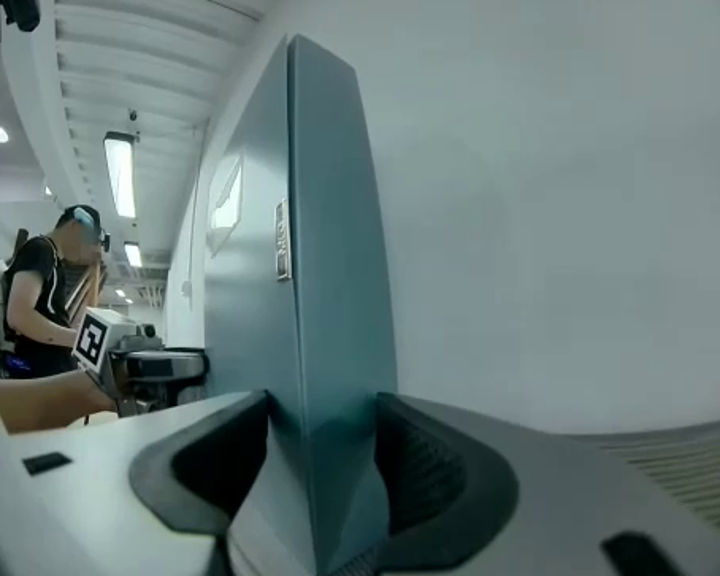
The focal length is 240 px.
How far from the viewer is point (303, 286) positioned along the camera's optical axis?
0.093m

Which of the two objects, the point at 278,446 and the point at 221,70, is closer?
the point at 278,446

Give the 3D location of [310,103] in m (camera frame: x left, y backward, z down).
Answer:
(0.023, -0.100, -0.093)

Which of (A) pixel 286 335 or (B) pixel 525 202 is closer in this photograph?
(A) pixel 286 335

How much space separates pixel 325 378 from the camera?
0.311 ft

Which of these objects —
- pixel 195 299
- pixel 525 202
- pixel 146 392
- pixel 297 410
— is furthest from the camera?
pixel 195 299

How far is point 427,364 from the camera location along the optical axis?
0.541ft

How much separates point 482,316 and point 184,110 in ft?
6.858

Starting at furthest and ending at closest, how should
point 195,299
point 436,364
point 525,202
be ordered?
point 195,299 > point 436,364 > point 525,202

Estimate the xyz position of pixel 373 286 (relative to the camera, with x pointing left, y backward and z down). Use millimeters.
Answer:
(-6, -111, -1)

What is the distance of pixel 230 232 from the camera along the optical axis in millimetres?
136

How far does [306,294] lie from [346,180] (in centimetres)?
5.8

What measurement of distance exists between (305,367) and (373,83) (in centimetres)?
27.1

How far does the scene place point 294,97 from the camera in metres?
0.096

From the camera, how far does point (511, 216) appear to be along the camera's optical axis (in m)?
0.129

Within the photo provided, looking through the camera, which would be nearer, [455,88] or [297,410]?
[297,410]

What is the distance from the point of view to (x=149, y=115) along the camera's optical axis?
3.514 feet

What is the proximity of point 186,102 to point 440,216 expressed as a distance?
6.488ft

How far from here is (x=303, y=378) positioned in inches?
3.51

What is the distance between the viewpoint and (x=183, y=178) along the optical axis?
1850 mm

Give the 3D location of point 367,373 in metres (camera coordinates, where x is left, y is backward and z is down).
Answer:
(-0.004, -0.104, 0.038)

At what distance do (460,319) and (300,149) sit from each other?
13.4 cm

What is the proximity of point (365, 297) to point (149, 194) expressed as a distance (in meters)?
3.060
